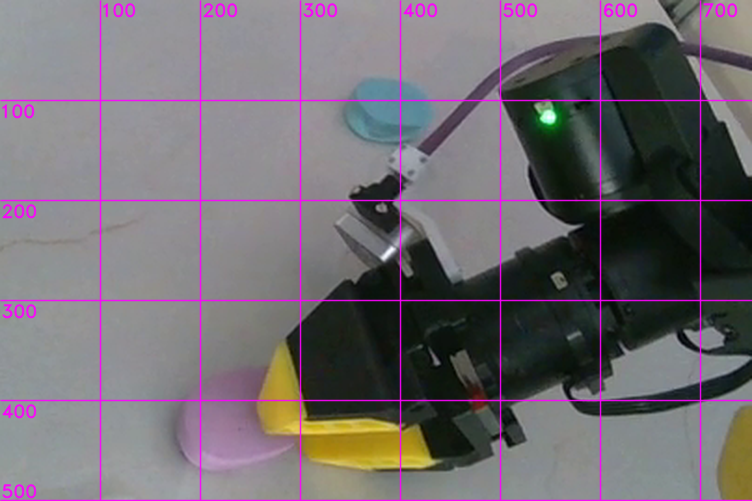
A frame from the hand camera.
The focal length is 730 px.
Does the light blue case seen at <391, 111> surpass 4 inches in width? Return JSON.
{"estimate": false}

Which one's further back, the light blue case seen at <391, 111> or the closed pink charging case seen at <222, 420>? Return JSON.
{"estimate": "light blue case"}

